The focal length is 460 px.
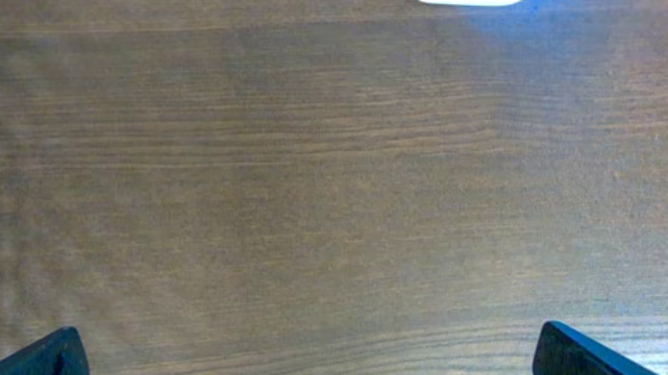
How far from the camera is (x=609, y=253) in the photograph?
1.173 ft

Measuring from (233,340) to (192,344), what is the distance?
2.9 cm

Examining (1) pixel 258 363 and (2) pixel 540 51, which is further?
(2) pixel 540 51

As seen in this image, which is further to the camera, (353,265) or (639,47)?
(639,47)

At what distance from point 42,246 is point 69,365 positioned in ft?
0.928

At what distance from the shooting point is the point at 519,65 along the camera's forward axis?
14.34 inches

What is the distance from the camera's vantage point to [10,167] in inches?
12.73

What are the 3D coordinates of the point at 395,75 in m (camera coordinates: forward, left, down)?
(0.355, -0.047, -0.086)

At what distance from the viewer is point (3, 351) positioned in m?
0.312

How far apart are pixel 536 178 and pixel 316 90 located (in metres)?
0.182

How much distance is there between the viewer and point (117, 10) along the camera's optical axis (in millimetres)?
341

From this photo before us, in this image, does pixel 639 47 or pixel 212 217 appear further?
pixel 639 47

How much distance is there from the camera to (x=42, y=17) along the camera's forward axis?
0.335 meters

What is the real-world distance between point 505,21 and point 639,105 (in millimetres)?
125

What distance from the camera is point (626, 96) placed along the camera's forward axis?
370 millimetres

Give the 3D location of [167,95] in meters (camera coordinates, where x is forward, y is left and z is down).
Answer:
(0.338, 0.126, -0.069)

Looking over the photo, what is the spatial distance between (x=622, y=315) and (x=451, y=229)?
14.7cm

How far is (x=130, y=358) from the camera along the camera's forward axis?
12.59 inches

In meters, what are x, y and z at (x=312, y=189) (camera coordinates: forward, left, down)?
(0.342, 0.017, 0.002)

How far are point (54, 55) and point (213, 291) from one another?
21.3cm

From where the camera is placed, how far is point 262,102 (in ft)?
1.129
